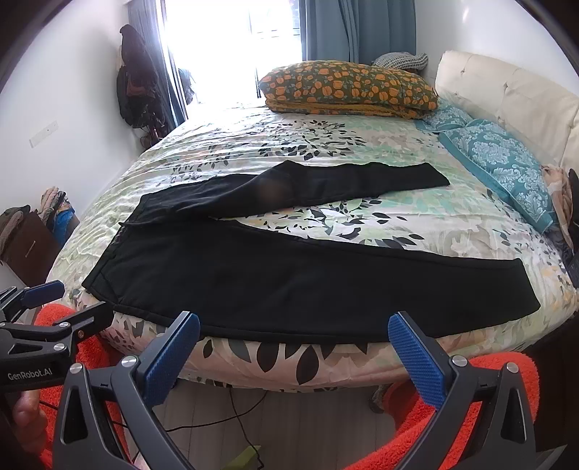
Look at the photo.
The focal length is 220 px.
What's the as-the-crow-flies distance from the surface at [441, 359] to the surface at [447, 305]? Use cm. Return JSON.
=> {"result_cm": 28.0}
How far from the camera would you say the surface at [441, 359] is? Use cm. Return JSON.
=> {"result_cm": 6.7}
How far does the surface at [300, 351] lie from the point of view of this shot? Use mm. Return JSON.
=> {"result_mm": 266}
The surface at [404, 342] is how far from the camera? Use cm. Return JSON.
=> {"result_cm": 9.5}
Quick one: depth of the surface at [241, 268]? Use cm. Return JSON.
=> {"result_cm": 35.3}
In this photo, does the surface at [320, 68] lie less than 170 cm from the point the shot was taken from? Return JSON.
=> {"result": true}
